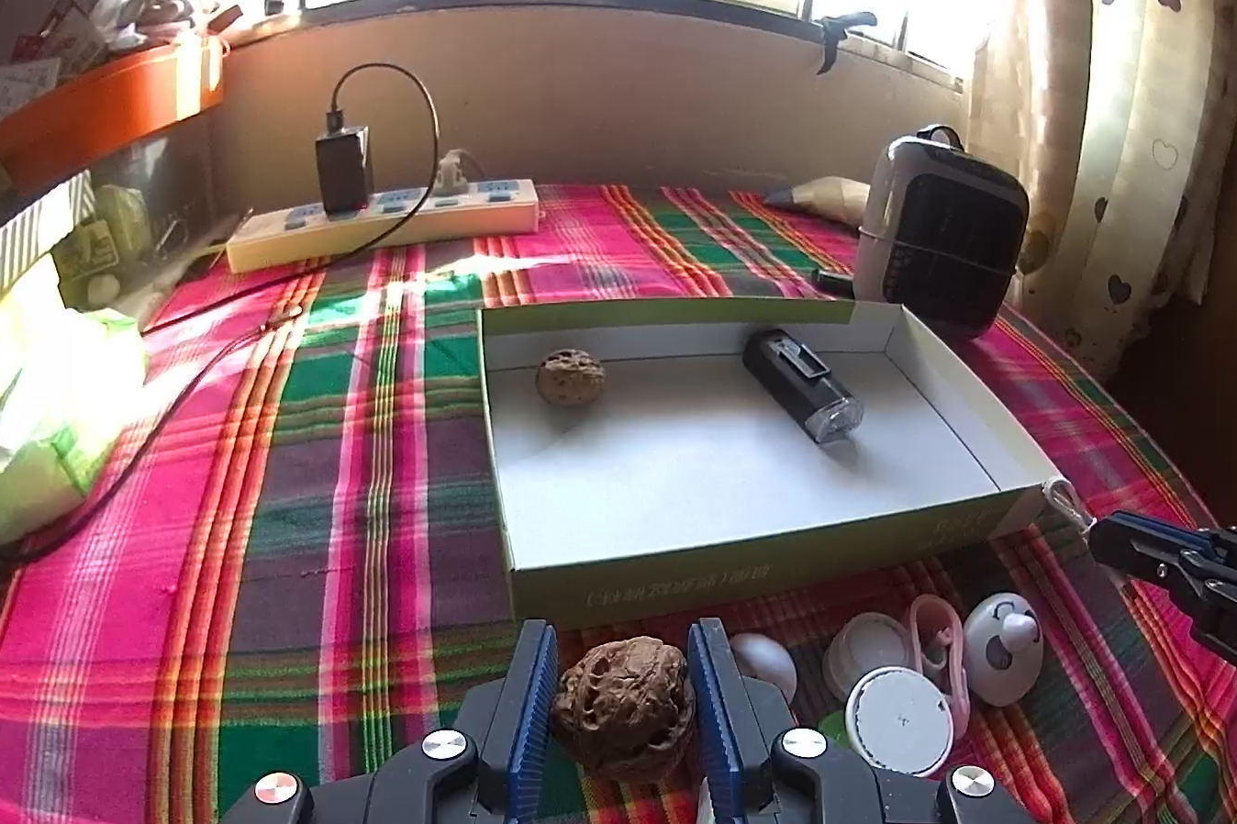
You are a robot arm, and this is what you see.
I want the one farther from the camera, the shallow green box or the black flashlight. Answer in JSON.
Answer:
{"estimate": "black flashlight"}
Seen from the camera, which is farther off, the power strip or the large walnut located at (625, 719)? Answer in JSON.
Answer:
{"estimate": "power strip"}
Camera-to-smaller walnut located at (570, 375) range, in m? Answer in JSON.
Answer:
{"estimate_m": 0.230}
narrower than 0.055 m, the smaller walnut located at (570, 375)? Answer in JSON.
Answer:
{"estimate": true}
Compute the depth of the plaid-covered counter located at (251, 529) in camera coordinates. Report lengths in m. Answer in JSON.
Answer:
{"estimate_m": 0.189}
